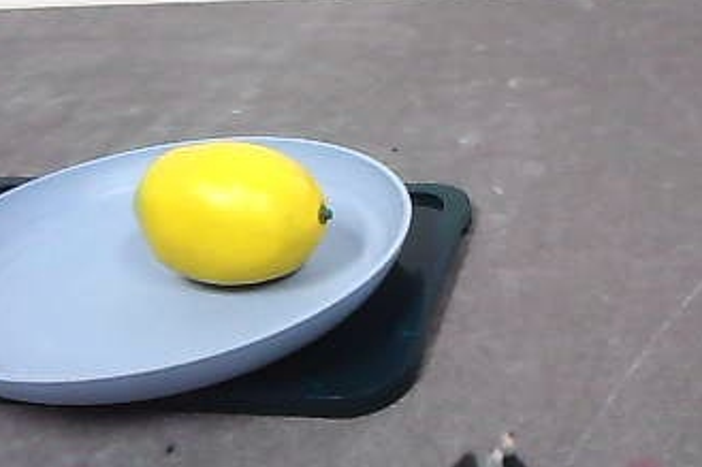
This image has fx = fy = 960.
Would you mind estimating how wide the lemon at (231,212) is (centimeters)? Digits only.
7.3
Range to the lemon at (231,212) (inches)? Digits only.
14.2
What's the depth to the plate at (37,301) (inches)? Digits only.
15.5
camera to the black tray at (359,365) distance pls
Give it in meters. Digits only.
0.352
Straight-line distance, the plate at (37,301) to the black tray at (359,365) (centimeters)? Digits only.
14.5
